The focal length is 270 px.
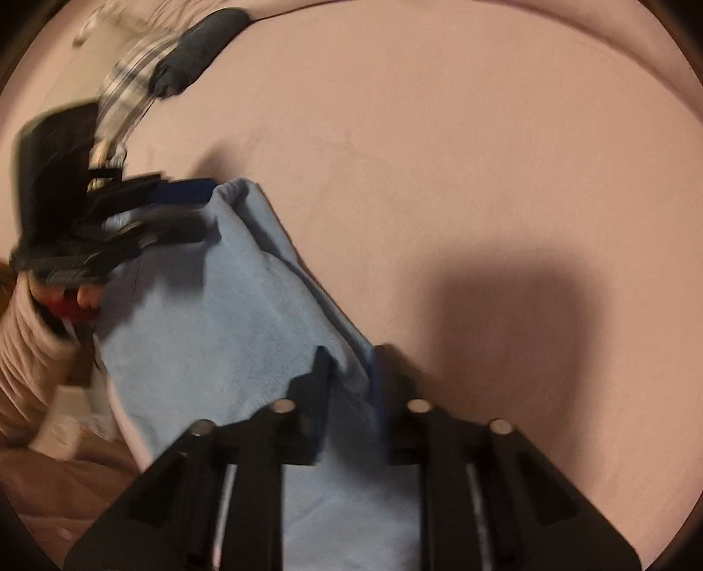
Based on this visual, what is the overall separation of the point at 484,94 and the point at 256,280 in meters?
0.16

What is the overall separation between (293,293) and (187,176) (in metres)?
0.20

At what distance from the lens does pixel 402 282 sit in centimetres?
11.6

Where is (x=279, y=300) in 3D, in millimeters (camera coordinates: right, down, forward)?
(-35, 6, 130)

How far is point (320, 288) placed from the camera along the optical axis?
0.439ft

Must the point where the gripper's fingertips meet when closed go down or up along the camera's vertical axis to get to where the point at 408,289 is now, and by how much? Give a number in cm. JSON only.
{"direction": "up", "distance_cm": 3.6}

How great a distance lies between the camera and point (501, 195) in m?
0.10

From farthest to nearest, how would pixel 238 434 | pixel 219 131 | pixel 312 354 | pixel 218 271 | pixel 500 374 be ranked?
pixel 219 131 → pixel 218 271 → pixel 312 354 → pixel 500 374 → pixel 238 434

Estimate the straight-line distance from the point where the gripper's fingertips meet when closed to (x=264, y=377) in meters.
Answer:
0.05

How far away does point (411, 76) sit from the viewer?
0.13 metres

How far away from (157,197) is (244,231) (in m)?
0.08

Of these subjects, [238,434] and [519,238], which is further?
[519,238]

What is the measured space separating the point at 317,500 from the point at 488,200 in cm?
16.7

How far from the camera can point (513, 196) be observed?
100mm

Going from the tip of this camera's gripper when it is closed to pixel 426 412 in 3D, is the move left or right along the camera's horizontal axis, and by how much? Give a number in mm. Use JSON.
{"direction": "right", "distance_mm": 22}

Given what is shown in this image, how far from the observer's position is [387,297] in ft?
0.39

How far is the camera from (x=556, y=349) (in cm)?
8.6

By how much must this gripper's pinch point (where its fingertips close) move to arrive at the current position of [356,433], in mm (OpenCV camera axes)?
(1, 29, -17)

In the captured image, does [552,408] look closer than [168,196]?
Yes

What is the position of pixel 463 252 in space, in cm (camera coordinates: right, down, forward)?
(4.7, -1.5, 10.8)

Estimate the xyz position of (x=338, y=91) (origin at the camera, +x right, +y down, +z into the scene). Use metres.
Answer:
(-0.009, -0.138, 0.154)

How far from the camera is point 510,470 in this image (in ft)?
0.16

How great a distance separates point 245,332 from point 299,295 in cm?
4.3

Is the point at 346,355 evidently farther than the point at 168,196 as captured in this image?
No

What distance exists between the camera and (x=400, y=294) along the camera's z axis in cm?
11.6

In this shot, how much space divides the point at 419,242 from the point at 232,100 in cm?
26.0

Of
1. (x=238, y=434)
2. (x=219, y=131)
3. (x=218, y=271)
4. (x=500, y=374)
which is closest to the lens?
(x=238, y=434)
